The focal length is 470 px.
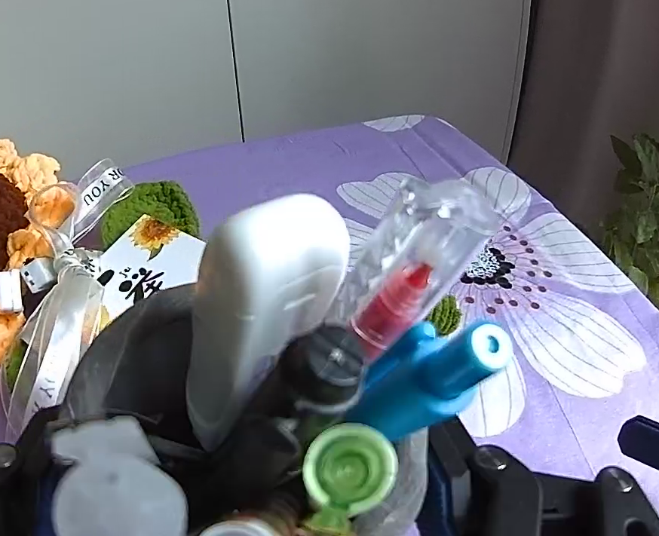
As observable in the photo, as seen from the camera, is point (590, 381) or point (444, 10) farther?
point (444, 10)

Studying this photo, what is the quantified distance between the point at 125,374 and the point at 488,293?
244 mm

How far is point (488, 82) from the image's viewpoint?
2.485ft

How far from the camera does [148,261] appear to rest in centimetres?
24.6

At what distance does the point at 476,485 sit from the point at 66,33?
59.3 centimetres

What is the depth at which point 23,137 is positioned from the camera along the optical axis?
0.49m

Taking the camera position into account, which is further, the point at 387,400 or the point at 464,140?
the point at 464,140

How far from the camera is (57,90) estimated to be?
47.9cm

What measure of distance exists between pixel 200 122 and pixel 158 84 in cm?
8.2

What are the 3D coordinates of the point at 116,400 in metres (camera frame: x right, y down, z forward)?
(-0.042, 0.027, 0.083)

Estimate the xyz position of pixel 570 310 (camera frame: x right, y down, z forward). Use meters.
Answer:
(0.158, 0.029, 0.272)

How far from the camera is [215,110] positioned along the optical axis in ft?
1.95

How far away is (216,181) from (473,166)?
22.7 centimetres

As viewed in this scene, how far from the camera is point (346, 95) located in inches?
26.19

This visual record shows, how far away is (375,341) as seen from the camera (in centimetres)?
7.4

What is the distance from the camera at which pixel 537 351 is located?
0.25 m

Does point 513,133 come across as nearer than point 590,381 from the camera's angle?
No

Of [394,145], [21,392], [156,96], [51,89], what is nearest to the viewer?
[21,392]

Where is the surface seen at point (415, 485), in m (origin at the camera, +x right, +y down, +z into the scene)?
(0.017, 0.039, 0.076)

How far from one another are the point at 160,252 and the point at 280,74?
1.440 feet

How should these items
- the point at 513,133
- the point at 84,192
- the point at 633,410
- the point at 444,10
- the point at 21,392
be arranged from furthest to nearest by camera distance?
1. the point at 513,133
2. the point at 444,10
3. the point at 84,192
4. the point at 633,410
5. the point at 21,392

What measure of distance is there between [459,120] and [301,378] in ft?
2.67

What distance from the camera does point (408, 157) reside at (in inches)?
16.02
